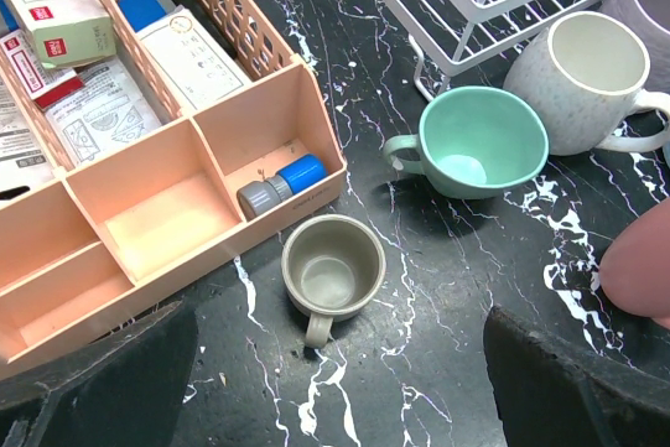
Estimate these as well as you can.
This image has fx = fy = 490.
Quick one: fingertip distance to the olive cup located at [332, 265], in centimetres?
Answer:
About 20.7 cm.
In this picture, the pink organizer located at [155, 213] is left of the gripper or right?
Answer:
Left.
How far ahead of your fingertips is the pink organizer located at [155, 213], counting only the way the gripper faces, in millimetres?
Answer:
About 152 mm.
